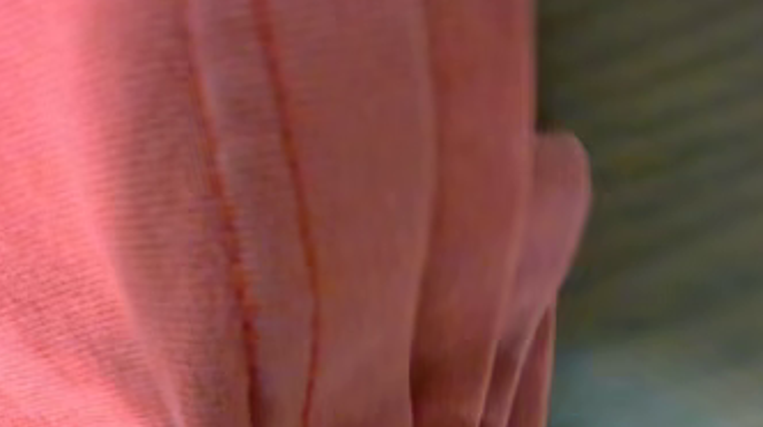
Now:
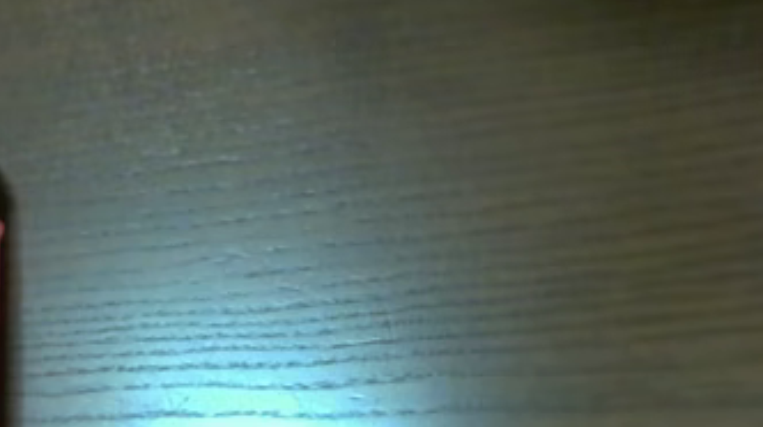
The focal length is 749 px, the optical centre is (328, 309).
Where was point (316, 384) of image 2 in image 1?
out of view
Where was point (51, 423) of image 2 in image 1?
out of view
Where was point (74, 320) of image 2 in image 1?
out of view
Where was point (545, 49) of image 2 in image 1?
out of view
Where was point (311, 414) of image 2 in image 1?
out of view
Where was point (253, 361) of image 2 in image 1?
out of view
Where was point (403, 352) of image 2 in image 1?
out of view
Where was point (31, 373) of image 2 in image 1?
out of view
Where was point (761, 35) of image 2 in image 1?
out of view
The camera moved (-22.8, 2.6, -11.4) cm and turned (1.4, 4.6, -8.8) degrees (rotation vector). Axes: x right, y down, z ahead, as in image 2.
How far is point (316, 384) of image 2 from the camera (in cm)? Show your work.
Same point in image 1: out of view, so can't triangulate
Estimated depth ≈ 22.7 cm
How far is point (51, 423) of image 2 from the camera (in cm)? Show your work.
Same point in image 1: out of view, so can't triangulate
Estimated depth ≈ 23.5 cm
